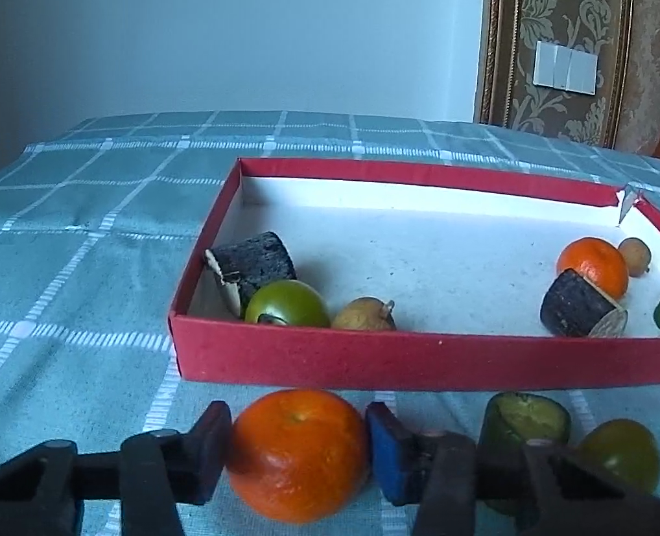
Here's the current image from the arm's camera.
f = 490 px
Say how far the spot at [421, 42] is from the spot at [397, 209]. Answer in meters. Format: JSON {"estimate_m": 0.633}
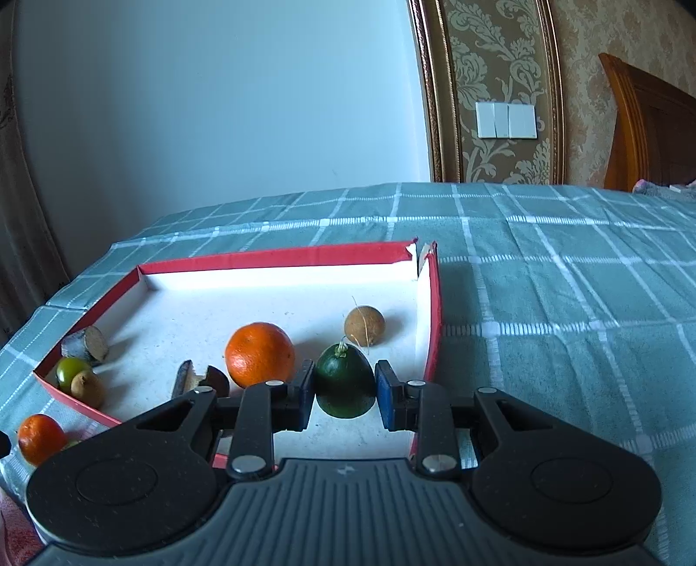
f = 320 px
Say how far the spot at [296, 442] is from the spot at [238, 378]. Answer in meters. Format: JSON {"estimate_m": 0.051}
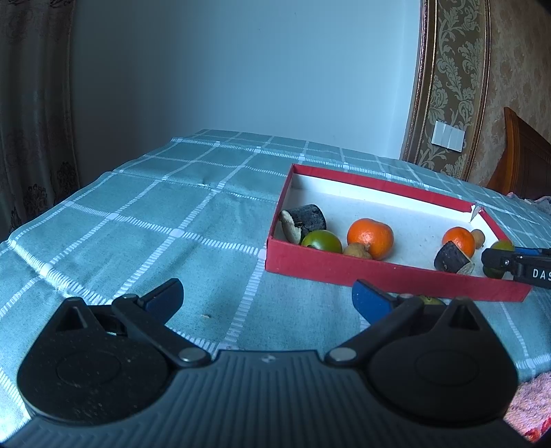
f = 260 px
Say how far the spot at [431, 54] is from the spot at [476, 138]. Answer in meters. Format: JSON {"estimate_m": 0.417}
